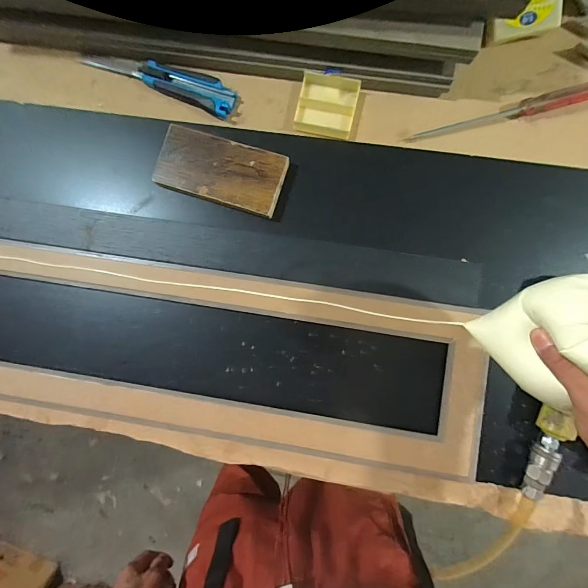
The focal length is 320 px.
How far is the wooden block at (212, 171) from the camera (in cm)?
39.5
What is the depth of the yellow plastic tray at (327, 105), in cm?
39.6
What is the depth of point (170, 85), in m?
0.406
